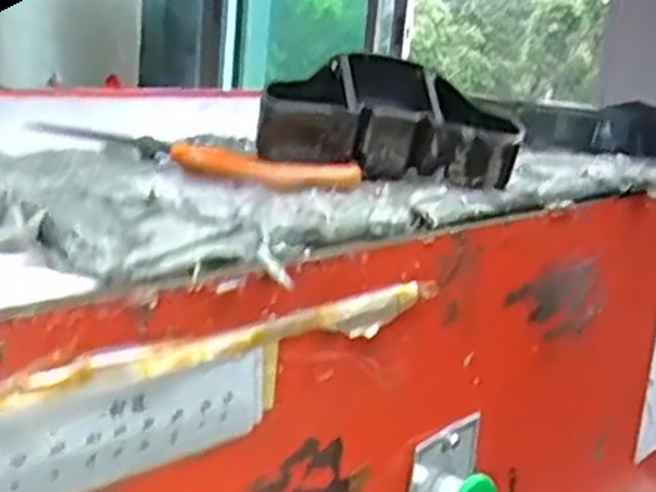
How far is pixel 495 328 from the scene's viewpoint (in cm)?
46.4

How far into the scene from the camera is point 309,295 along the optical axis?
1.141 ft

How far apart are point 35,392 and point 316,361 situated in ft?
0.424

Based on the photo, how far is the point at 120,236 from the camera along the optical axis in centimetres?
31.1

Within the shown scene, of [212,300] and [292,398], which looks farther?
[292,398]

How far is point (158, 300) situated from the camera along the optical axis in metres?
0.293

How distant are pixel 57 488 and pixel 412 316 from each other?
0.184 m

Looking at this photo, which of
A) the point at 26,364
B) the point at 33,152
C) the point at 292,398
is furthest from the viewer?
the point at 33,152

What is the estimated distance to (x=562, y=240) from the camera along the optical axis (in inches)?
19.05

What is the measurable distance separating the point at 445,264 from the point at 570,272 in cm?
12.3

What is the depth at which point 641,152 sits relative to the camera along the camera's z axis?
0.622 m

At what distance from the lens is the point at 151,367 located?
29.5 cm

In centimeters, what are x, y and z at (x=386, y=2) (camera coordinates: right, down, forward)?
(16.2, -66.9, 239.9)

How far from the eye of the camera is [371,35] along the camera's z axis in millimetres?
2550

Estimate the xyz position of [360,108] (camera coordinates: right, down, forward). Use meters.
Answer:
(0.016, -0.067, 0.426)

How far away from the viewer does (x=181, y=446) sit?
316 millimetres

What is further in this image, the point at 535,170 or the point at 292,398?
the point at 535,170

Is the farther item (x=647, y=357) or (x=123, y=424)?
(x=647, y=357)

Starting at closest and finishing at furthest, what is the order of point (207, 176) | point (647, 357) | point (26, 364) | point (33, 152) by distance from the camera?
point (26, 364), point (207, 176), point (33, 152), point (647, 357)

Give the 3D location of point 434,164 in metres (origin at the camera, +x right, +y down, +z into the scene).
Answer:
(0.053, -0.040, 0.434)

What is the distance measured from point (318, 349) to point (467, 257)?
10.1 centimetres

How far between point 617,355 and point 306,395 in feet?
1.368

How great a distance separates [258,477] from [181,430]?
2.13 inches
